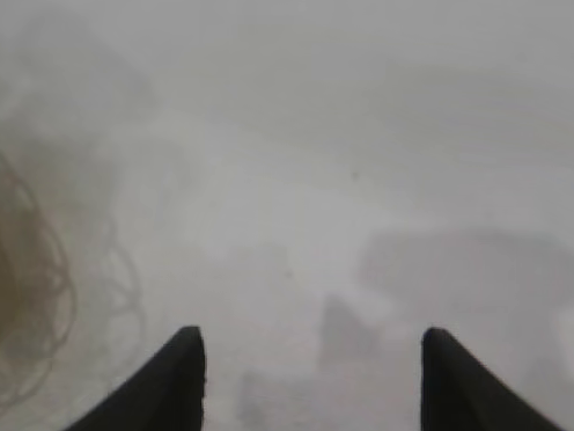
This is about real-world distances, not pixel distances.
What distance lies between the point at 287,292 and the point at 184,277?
0.05 meters

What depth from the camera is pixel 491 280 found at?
248 millimetres

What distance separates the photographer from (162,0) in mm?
328

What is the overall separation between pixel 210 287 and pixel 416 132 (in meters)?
0.12

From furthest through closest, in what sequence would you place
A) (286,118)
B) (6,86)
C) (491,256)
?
(6,86) > (286,118) > (491,256)

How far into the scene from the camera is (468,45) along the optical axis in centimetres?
27.1

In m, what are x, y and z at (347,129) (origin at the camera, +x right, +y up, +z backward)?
(0.029, 0.041, -0.281)

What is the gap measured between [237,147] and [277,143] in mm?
21

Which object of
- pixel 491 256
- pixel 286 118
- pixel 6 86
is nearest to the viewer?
pixel 491 256

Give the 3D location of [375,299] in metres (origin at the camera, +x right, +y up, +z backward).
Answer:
(0.039, -0.037, -0.262)

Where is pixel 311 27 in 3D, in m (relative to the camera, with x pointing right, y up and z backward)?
(0.013, 0.094, -0.297)

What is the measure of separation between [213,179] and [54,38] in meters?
0.13

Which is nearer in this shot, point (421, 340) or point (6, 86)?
point (421, 340)

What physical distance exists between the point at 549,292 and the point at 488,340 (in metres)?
0.03

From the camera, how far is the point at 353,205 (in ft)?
0.90

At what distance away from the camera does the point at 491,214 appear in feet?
0.83

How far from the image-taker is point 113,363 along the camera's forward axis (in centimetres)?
29.4

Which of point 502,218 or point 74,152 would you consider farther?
point 74,152

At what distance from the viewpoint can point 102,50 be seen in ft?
1.09

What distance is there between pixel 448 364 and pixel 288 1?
0.801 ft

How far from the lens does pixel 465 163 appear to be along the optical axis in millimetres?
261

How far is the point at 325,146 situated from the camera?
28.3 cm
